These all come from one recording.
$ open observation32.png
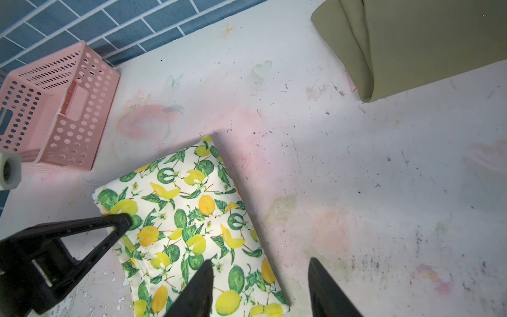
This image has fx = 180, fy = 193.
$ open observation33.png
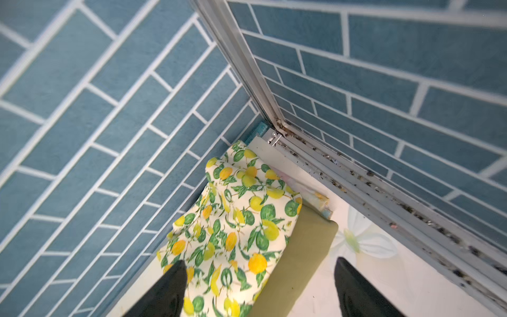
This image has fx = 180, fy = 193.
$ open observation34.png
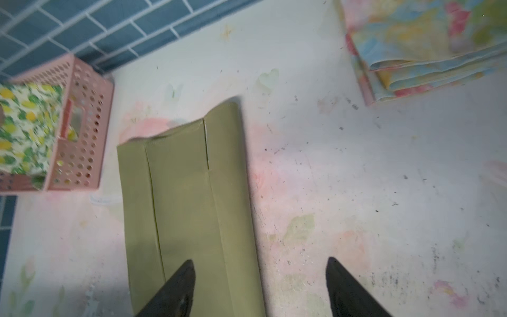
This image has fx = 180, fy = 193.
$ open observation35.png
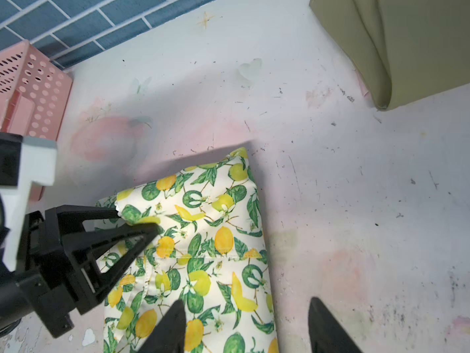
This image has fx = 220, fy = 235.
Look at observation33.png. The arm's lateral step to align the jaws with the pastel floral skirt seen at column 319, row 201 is 3.8 inches right.
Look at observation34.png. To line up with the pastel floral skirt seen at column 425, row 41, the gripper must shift right.
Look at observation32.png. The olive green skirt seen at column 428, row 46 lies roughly 9.8 inches from the fingertips.
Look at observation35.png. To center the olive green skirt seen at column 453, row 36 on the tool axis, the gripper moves 6.7 inches right and 4.1 inches up.
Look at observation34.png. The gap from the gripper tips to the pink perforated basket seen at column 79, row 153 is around 17.2 inches.
